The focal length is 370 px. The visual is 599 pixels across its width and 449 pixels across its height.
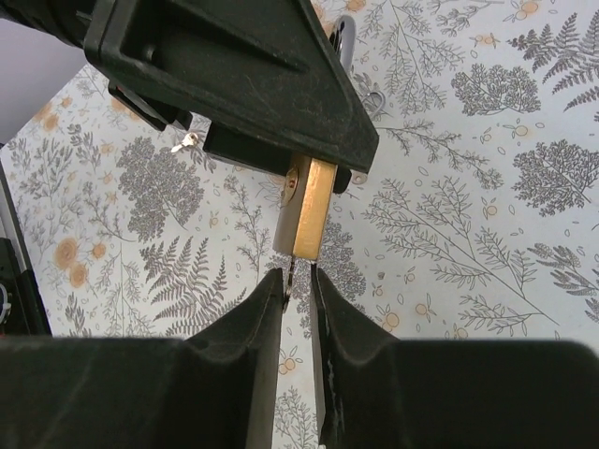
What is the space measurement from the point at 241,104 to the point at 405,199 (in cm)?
23.4

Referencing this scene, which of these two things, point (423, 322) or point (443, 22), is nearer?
point (423, 322)

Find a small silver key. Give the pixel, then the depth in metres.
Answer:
[186,142], 0.426 metres

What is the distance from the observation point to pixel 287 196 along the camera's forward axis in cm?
14.8

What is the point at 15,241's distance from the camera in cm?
49.8

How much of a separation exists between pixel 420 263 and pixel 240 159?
0.597 feet

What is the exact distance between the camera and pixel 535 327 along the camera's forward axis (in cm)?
26.0

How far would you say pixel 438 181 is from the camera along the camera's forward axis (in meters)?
0.312

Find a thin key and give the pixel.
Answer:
[289,281]

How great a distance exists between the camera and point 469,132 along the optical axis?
0.314 metres

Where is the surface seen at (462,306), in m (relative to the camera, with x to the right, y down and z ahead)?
(0.125, 0.060, 0.280)

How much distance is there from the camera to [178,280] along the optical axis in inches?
15.02

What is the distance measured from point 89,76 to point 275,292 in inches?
22.58

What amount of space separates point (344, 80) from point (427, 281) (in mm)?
218

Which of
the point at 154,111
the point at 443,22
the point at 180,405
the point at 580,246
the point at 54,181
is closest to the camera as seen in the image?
the point at 180,405

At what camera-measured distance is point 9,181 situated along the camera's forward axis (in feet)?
1.767

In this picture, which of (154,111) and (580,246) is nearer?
(154,111)

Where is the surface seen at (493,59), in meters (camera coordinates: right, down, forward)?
(0.172, -0.150, 0.323)

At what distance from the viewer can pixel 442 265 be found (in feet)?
0.963
